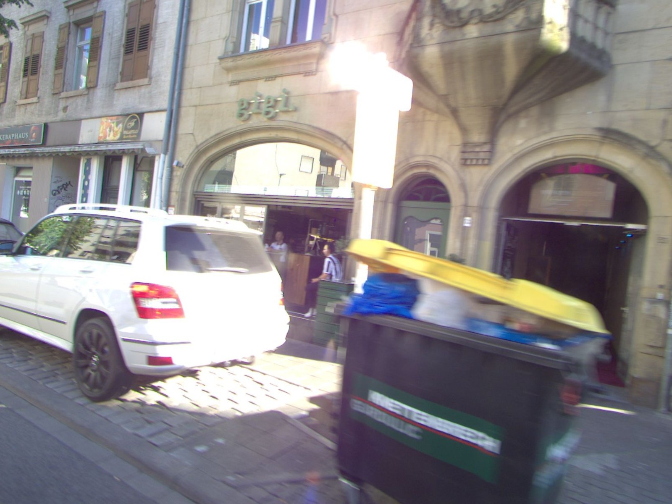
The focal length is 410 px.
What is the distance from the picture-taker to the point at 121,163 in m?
12.1

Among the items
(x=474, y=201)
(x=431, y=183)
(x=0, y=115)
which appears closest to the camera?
(x=474, y=201)

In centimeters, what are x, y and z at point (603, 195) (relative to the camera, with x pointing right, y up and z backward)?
(401, 80, -630)

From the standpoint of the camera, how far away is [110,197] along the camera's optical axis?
37.9 feet

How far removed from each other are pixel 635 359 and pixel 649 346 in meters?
0.25

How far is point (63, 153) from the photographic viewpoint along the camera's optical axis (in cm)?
1182

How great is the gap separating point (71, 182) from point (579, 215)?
1387 centimetres

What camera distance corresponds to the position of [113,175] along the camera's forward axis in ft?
39.0

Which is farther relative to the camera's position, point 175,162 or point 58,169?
point 58,169

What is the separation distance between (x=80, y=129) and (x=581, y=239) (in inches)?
622

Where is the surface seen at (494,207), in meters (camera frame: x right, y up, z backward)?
(2.43, 0.66, -6.44)

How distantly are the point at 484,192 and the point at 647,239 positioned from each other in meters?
2.48

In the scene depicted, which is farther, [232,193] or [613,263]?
[613,263]

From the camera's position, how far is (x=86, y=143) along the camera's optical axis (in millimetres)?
11517

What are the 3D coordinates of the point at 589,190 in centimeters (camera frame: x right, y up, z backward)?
(386, 89, -638)

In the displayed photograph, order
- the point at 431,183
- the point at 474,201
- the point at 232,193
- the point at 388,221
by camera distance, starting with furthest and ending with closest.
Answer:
the point at 232,193, the point at 431,183, the point at 388,221, the point at 474,201

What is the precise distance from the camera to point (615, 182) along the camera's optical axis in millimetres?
6258

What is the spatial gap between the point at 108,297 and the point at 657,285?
20.8ft

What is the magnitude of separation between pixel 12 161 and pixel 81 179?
14.1ft

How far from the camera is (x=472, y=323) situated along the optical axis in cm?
214

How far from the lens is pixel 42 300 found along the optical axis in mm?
4003

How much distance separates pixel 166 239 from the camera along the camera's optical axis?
3550 millimetres
